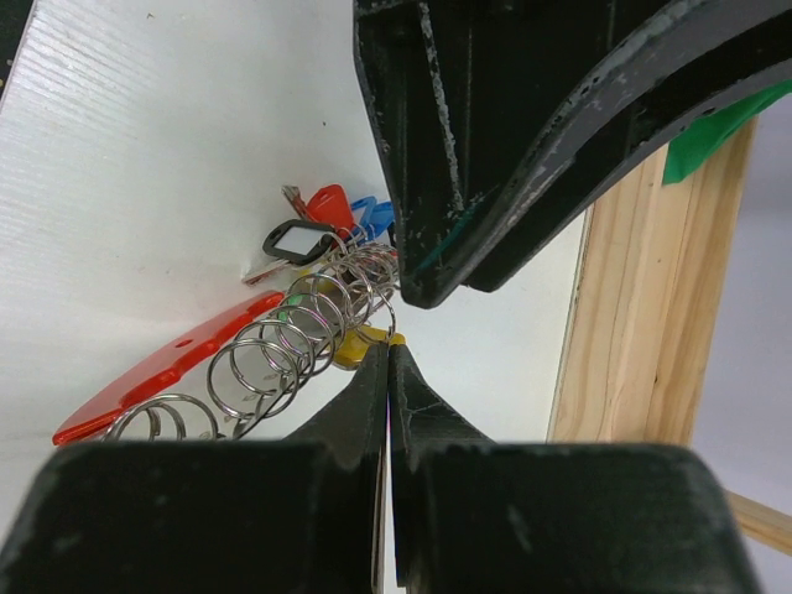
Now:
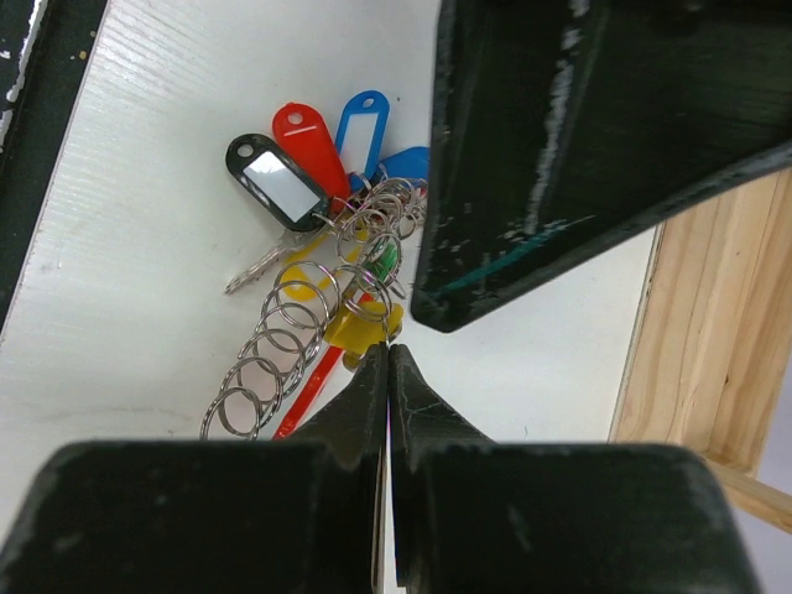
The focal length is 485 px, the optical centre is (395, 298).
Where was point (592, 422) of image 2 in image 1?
[532, 423]
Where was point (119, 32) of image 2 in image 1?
[36, 62]
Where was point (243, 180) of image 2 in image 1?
moved
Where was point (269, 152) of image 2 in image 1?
moved
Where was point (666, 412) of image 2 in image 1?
[596, 412]
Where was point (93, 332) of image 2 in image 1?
[15, 357]
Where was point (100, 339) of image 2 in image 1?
[23, 365]
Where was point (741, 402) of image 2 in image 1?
[669, 399]
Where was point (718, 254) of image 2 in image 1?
[635, 262]
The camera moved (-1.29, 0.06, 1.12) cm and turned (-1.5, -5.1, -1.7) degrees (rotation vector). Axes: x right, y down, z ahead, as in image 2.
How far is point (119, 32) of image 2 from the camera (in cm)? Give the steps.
Match in image 1: (36, 62)
Lens distortion: small
Corrected for the turn = (36, 62) rotated by (1.5, 5.1, 1.7) degrees = (102, 51)
Parallax in y = 51 - 32 = 19 px
Pixels from centre = 51 - 298 = -247 px
Depth = (focal length * move down - pixels from centre * move ahead) / parallax = (485 * 0.06 - (-247) * 1.12) / 19 = (29.1 - (-276.64)) / 19 = 305.74 / 19 = 16.1 cm
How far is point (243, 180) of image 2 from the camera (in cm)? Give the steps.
Match in image 1: it moved, so can't triangulate
Estimated depth ≈ 18.8 cm
